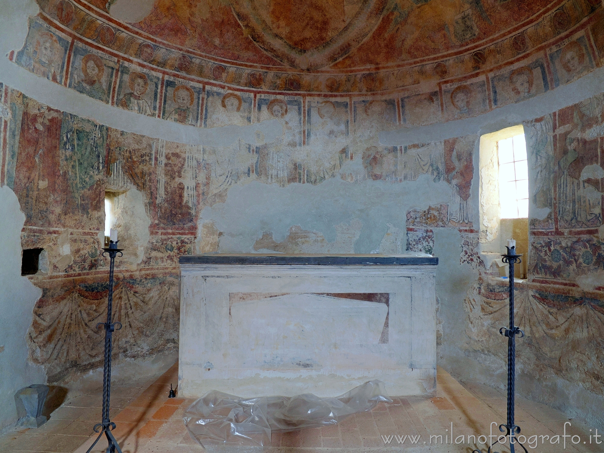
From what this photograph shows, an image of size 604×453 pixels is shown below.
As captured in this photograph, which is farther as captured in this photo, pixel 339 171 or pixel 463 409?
pixel 339 171

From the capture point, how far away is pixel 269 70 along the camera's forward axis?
686 centimetres

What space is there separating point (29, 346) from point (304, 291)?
3354 millimetres

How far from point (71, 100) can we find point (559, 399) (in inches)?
300

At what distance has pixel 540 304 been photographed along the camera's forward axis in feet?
16.6

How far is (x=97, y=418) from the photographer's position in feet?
14.6

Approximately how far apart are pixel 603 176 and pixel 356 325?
3436 mm

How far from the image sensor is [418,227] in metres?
6.63

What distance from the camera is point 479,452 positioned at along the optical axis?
3.09 metres

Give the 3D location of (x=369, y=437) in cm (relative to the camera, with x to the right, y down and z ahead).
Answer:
(61, 192, 333)

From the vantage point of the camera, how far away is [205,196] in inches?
261

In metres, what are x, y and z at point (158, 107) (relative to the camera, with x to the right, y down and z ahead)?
(-2.44, -2.02, 6.21)

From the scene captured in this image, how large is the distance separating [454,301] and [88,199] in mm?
6000

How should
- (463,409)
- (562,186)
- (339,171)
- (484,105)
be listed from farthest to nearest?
1. (339,171)
2. (484,105)
3. (562,186)
4. (463,409)

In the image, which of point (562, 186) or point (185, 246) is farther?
point (185, 246)

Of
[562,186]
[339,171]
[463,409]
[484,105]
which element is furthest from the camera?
[339,171]

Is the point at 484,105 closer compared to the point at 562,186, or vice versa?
the point at 562,186

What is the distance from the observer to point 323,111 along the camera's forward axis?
7.14 metres

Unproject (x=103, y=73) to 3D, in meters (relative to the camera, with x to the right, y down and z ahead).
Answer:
(-3.00, -2.31, 5.53)

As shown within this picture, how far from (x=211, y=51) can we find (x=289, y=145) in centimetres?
211

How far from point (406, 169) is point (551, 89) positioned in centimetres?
243

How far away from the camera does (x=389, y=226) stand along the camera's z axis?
6.83 meters

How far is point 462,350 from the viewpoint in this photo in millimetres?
6105
